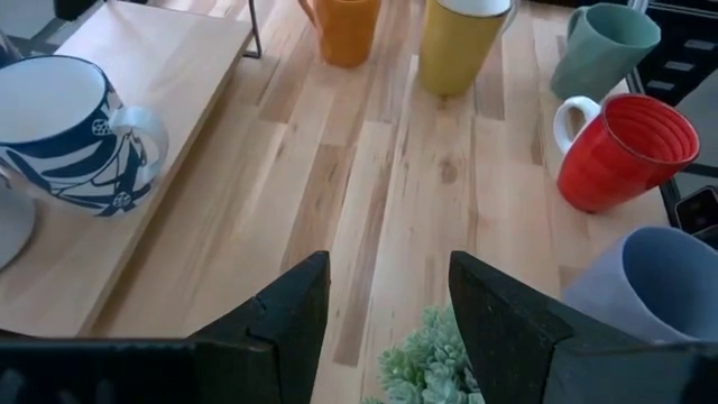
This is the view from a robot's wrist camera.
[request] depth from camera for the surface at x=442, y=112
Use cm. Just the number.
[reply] 47.0
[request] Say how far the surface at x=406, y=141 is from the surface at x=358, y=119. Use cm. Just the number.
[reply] 6.7
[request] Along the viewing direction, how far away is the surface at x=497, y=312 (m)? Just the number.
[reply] 0.077
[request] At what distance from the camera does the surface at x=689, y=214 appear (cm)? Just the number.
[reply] 38.0
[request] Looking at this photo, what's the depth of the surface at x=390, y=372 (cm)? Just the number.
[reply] 21.4
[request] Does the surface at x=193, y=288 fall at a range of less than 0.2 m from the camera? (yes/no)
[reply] No
